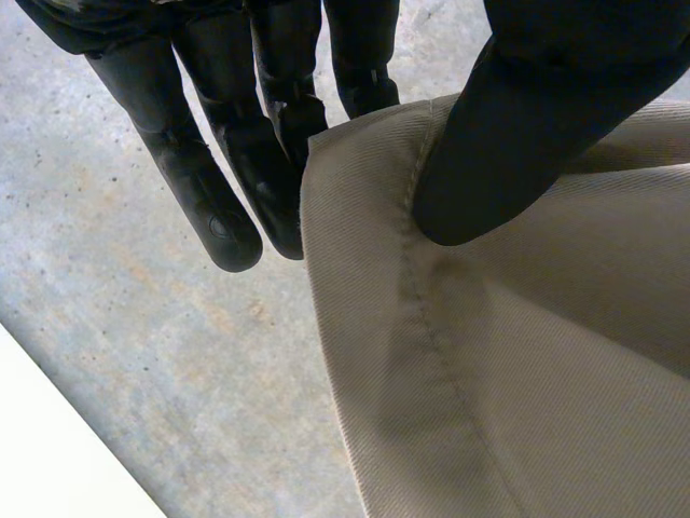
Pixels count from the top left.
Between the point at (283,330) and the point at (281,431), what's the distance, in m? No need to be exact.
Somewhere around 0.16 metres.

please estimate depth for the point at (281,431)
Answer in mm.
664 millimetres from the camera.

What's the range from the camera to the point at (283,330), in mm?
Around 681 millimetres.

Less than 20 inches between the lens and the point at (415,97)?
No.

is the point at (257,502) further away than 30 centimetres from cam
Yes.

